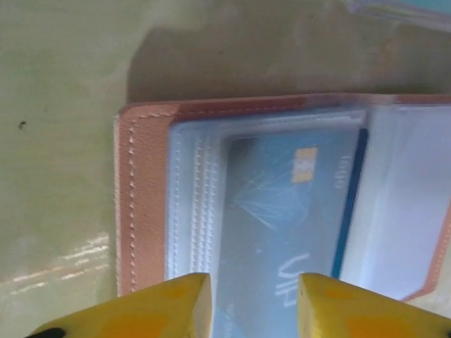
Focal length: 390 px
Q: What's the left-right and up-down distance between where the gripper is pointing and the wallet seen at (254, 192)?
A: That's 0.0 cm right and 0.7 cm up.
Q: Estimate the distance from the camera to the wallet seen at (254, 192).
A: Estimated at 11.1 cm.
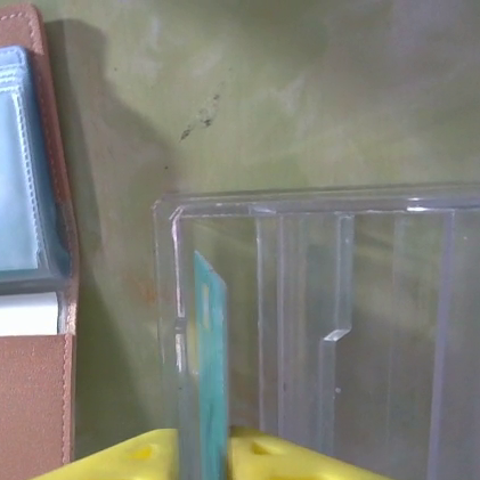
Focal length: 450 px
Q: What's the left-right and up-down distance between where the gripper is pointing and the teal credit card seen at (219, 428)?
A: That's 0.3 cm right and 1.2 cm up.
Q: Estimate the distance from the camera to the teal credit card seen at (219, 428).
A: Estimated at 8.1 cm.
